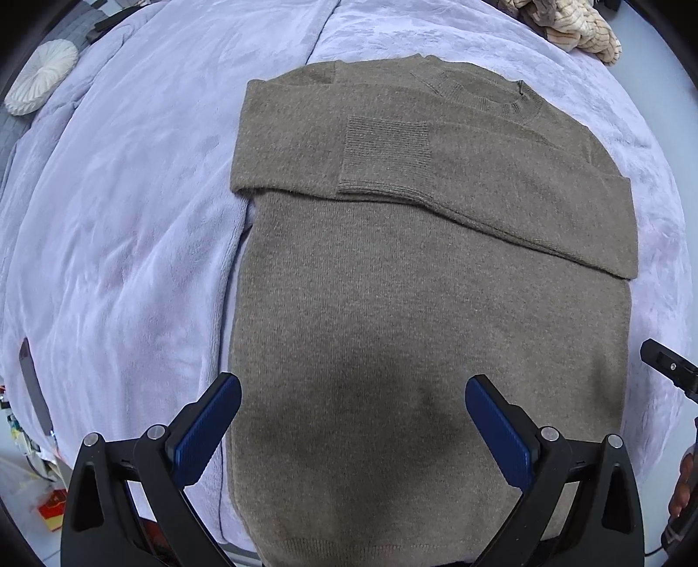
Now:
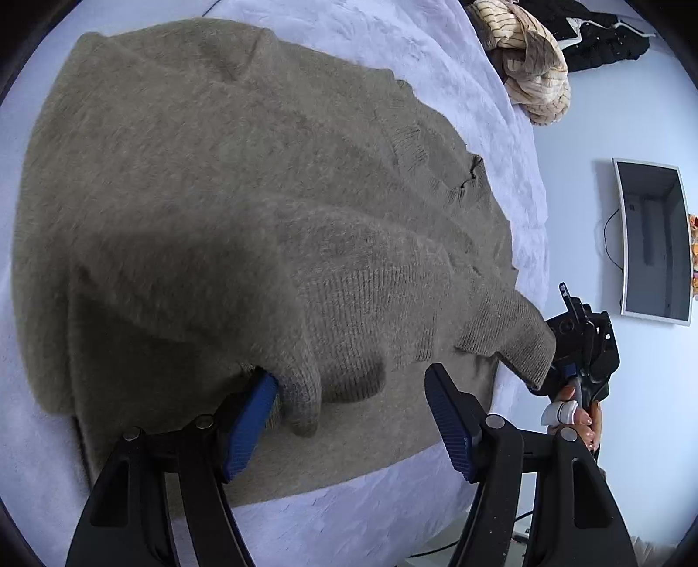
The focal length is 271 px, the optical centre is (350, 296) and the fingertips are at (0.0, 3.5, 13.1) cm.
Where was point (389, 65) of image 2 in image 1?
[417, 52]
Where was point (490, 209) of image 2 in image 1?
[557, 117]
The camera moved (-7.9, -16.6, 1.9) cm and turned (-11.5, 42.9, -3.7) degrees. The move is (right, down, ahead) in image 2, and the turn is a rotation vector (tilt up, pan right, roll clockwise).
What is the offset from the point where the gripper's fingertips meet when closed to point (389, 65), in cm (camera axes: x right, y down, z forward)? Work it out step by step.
In image 1: (417, 52)
Lens distortion: too large to triangulate
Depth by eye ≈ 14.8 cm
Right of the camera ≈ 3.0 cm
Down from the camera ≈ -17.5 cm
From the fingertips = (right, down, depth) − fingertips = (3.0, -17.5, 14.8) − (0.0, 3.5, 13.1) = (3.0, -21.0, 1.7) cm
Between the fingers? no
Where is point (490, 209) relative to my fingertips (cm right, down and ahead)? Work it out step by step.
In image 1: (557, 117)
Lens distortion: too large to triangulate
Depth by eye ≈ 26.7 cm
Right of the camera ≈ 16.0 cm
Down from the camera ≈ -9.9 cm
From the fingertips = (right, down, depth) − fingertips = (16.0, -9.9, 26.7) − (0.0, 3.5, 13.1) = (16.0, -13.4, 13.6) cm
Between the fingers? no
